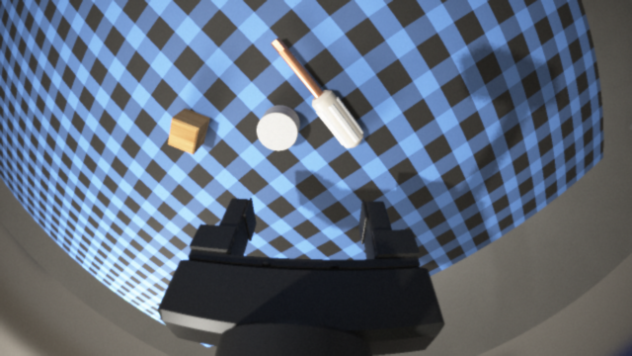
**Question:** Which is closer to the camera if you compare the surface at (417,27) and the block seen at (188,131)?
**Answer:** surface at (417,27)

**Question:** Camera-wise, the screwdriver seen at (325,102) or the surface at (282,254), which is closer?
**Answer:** screwdriver seen at (325,102)

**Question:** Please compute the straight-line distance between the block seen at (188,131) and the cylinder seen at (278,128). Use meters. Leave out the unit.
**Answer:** 0.079

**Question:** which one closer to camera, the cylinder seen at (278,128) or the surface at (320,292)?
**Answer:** surface at (320,292)

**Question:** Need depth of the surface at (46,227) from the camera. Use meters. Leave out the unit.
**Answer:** 0.351

